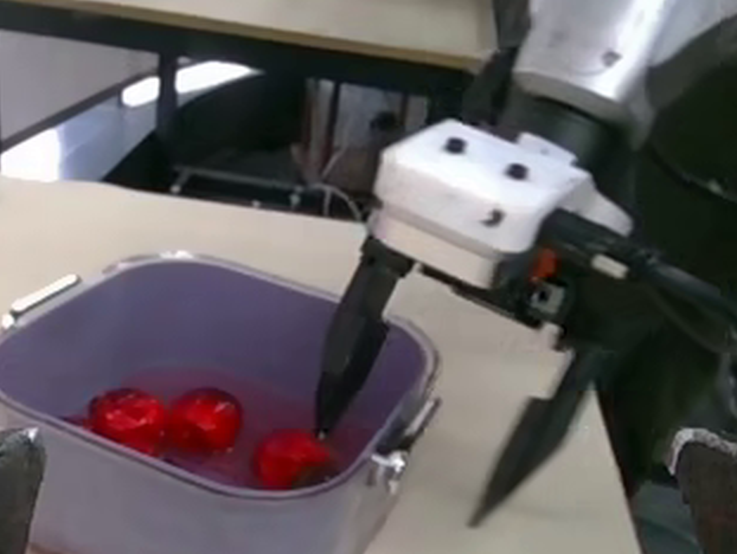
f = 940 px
(1) how far away is pixel [340, 389] from the camera in this shot
Solution: 361 millimeters
(2) how far away is pixel [437, 221] from the camera in this shot
Solution: 286 millimeters
(3) how far away is pixel [449, 138] from the camera in this shot
Solution: 302 millimeters
(4) how far away is pixel [529, 174] from the camera in this shot
Solution: 291 millimeters
